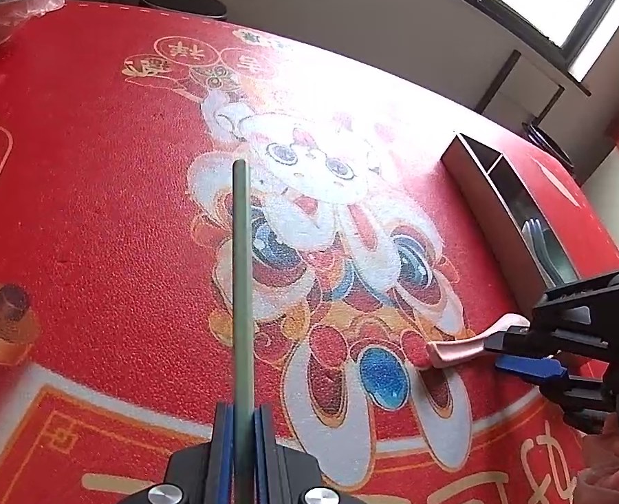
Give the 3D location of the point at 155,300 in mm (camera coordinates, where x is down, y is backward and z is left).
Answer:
(24, -202, 77)

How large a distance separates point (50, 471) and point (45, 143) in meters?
0.214

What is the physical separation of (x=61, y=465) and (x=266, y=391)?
0.102m

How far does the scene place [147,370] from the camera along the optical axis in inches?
6.92

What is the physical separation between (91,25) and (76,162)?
0.267 metres

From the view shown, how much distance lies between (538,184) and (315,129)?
45.1cm

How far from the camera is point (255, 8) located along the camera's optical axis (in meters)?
1.130

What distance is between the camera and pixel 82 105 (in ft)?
0.932

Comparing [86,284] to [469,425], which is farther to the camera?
[469,425]

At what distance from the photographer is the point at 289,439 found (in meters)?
0.184

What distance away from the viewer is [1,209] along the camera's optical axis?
0.194 meters

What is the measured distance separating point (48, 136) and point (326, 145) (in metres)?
0.234

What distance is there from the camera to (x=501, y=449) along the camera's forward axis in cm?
23.6

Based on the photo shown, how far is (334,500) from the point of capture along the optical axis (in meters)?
0.074

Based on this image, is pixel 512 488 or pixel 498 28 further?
pixel 498 28

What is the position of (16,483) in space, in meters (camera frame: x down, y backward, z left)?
(0.088, -0.116, 0.111)

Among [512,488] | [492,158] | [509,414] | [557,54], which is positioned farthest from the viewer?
[557,54]

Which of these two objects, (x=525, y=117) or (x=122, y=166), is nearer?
(x=122, y=166)

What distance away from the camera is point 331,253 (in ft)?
0.925

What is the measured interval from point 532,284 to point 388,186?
0.155 metres

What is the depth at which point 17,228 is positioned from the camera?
19.1 centimetres

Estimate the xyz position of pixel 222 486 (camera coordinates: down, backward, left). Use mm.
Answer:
(47, -75, 17)

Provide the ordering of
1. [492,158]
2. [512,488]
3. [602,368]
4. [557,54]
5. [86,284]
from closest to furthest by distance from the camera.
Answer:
[86,284] < [512,488] < [602,368] < [492,158] < [557,54]
